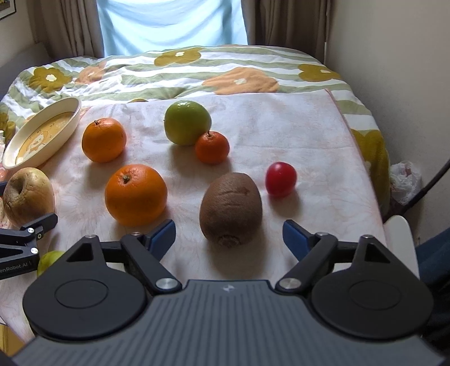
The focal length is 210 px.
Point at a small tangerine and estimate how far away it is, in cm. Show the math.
Pixel: (212, 148)
Endpoints: (195, 142), (228, 153)
Apparent size = sqrt((228 - 195)**2 + (153 - 142)**2) = 35 px
True size ~ 3.6 cm
Distance = focal length * true size / apparent size = 210 * 3.6 / 35 = 21.6 cm
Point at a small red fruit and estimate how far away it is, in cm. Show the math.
Pixel: (280, 179)
Endpoints: (281, 161), (281, 198)
Apparent size = 198 - 161 = 37 px
True size ~ 3.3 cm
Distance = focal length * true size / apparent size = 210 * 3.3 / 37 = 18.7 cm
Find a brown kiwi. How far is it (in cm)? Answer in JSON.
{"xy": [231, 208], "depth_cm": 14.9}
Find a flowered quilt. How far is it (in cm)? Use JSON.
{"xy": [197, 73], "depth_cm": 82.6}
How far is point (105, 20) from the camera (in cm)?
109.6
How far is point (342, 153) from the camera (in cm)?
22.1
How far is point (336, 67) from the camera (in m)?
1.024
